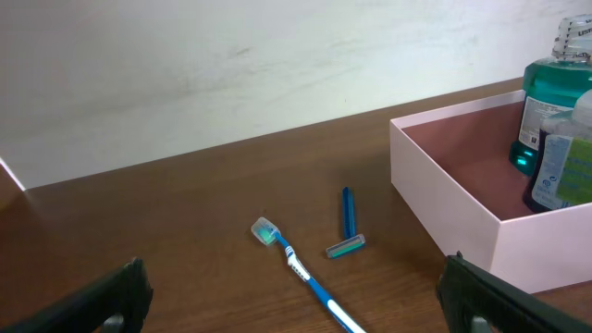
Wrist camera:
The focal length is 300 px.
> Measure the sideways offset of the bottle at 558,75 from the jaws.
Right 0.257 meters
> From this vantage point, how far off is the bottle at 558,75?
0.292 meters
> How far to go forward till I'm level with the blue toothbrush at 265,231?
0.214 meters
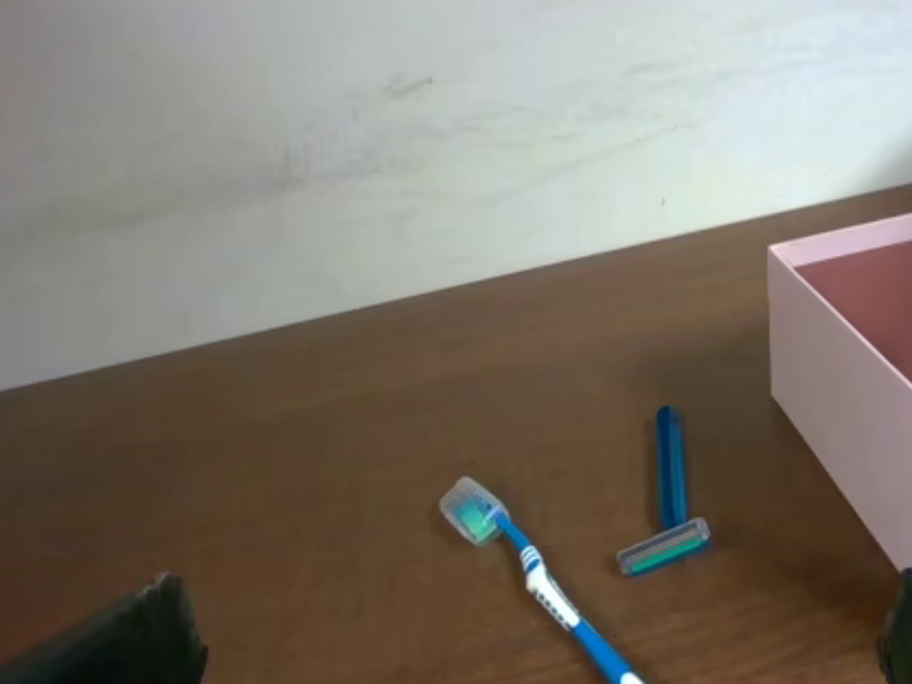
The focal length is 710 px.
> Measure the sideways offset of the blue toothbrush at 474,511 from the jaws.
Left 0.036 meters
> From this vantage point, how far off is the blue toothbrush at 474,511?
0.354 meters
